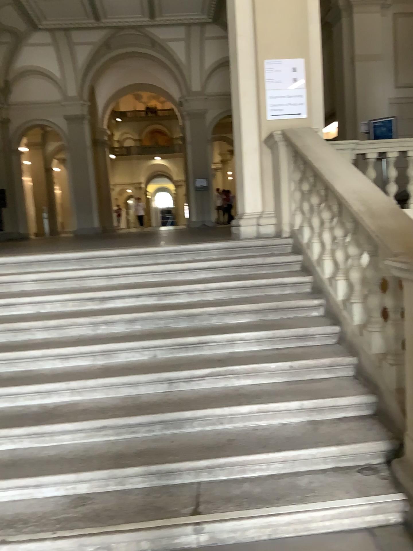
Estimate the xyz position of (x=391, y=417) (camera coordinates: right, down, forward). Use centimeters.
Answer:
(109, 86, 269)

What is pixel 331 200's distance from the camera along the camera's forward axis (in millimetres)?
3490

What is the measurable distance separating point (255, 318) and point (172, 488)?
1.51 metres

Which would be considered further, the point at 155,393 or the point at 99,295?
the point at 99,295

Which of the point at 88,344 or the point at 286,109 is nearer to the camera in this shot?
the point at 88,344

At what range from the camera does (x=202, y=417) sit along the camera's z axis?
109 inches

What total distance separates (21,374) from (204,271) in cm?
172

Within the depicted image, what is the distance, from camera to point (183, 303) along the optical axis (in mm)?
3742

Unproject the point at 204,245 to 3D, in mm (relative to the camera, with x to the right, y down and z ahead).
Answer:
(-12, -235, 4488)

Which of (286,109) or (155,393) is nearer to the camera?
(155,393)

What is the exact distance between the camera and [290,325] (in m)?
3.51

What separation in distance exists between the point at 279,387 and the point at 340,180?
4.73ft

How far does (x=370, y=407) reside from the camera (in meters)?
2.79

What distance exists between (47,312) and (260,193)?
2500 mm

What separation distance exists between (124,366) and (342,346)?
1544 mm

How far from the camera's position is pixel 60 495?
2.39m

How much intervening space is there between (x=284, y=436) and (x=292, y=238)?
2233mm

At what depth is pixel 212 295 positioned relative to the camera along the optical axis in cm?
380

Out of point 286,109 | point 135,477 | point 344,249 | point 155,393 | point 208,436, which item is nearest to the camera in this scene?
point 135,477

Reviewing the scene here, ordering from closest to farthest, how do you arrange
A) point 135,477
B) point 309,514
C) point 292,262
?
1. point 309,514
2. point 135,477
3. point 292,262

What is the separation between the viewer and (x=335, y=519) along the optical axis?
7.23ft

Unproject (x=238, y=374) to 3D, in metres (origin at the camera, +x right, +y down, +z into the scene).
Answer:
(0.22, 0.70, 3.06)

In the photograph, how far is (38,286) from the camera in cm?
401
